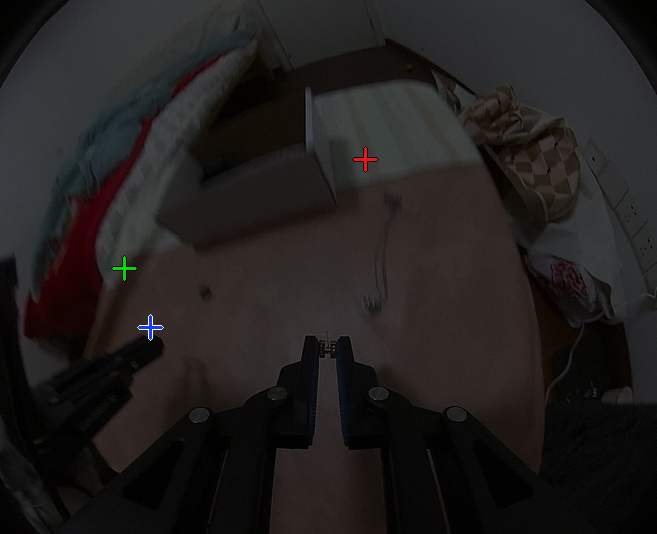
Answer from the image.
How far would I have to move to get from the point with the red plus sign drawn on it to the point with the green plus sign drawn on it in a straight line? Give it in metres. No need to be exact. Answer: 0.35 m
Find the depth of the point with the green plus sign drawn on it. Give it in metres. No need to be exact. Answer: 0.28 m
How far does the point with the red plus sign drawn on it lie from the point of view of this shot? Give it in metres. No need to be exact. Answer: 0.25 m
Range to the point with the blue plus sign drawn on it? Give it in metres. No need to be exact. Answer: 0.25 m
